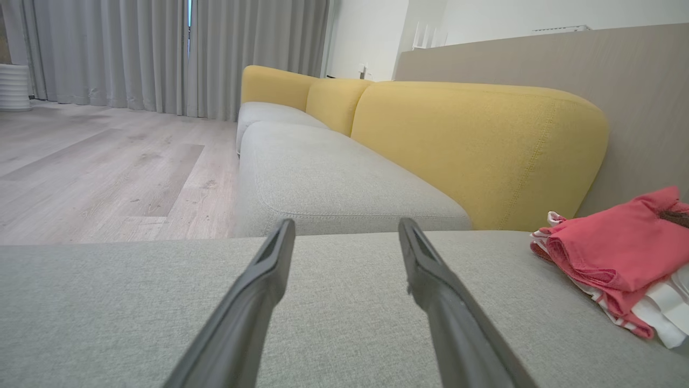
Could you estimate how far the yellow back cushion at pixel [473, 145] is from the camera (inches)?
29.5 inches
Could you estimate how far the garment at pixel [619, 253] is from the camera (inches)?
12.6 inches
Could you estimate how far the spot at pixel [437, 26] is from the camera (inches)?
66.5 inches
